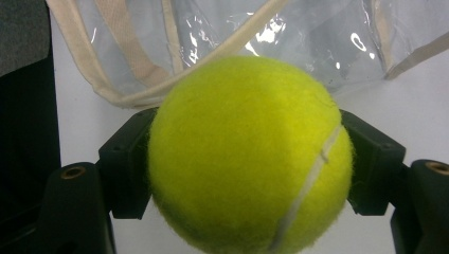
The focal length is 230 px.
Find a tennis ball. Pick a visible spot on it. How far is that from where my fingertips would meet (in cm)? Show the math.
Where the fingertips would meet: pixel (242, 140), depth ≈ 11.2 cm
Tennis ball: pixel (250, 156), depth ≈ 6.2 cm
Forward = object depth − fingertip depth = 6.2 − 11.2 = -5.0 cm
Right of the fingertips ≈ -0.2 cm
Down from the fingertips ≈ 0.1 cm
Total distance = √(forward² + right² + down²) = √((-5.0)² + (-0.2)² + 0.1²) = 5.0 cm
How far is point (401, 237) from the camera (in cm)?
6.6
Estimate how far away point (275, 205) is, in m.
0.061
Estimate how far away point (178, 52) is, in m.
0.257
